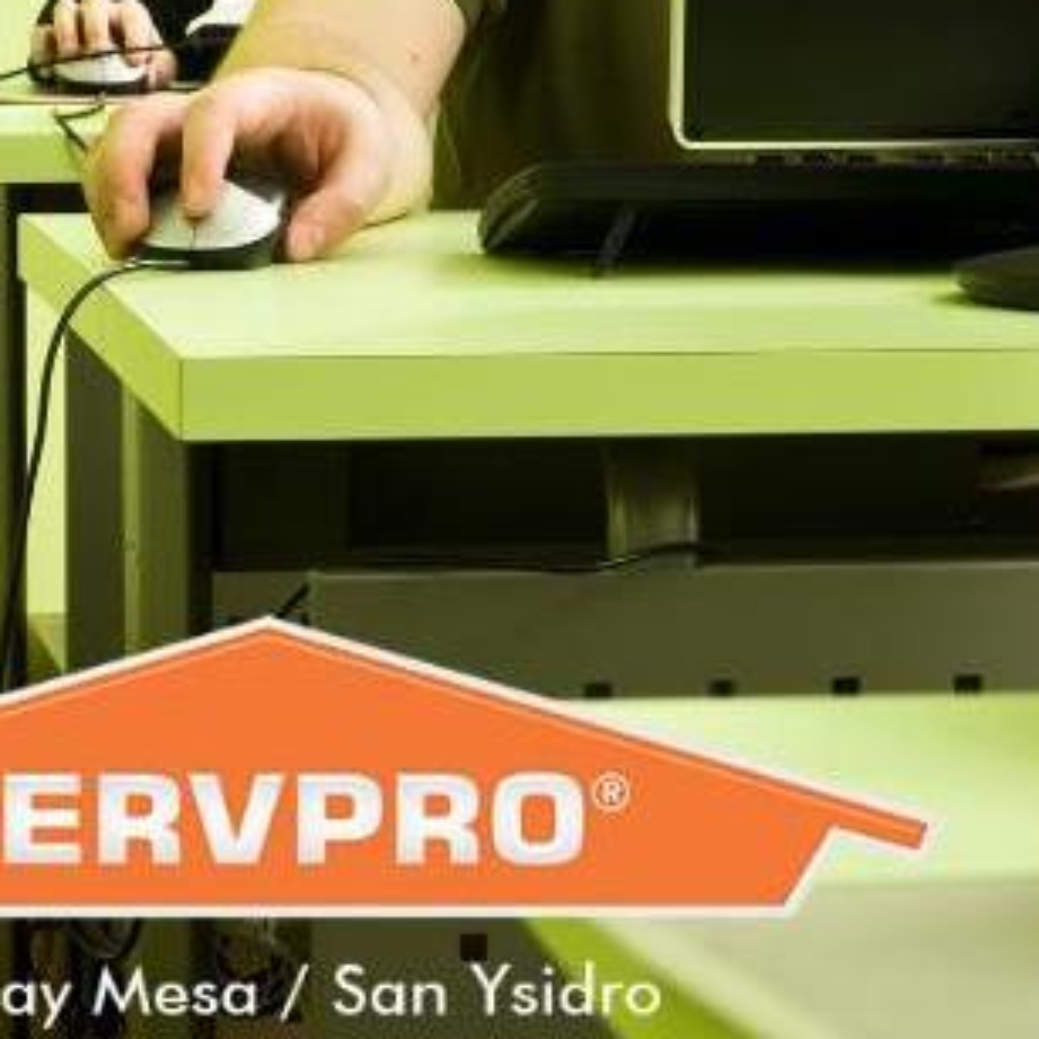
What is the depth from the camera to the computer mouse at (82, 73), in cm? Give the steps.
Edges: (31, 78), (145, 71)
Physical size parallel to the image plane ≈ 9.1 cm
Size in pixels = √((145 - 31)² + (78 - 71)²) = 114 px
Focal length ≈ 3580 px
Depth = focal length × physical size / size in pixels = 3580 × 9.1 / 114 = 285.8 cm
